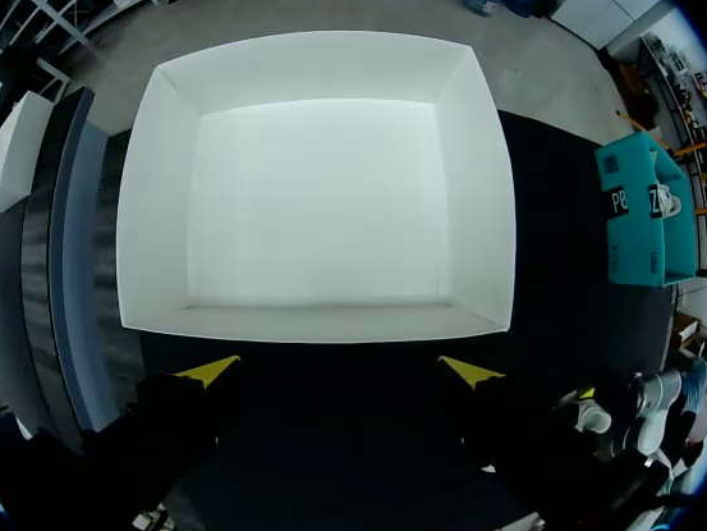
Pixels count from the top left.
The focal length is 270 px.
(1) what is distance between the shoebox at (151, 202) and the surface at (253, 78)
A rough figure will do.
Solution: 204 millimeters
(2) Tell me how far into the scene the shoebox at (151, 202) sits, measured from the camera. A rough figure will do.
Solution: 243 millimeters
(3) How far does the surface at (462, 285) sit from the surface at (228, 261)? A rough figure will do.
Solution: 308 millimeters
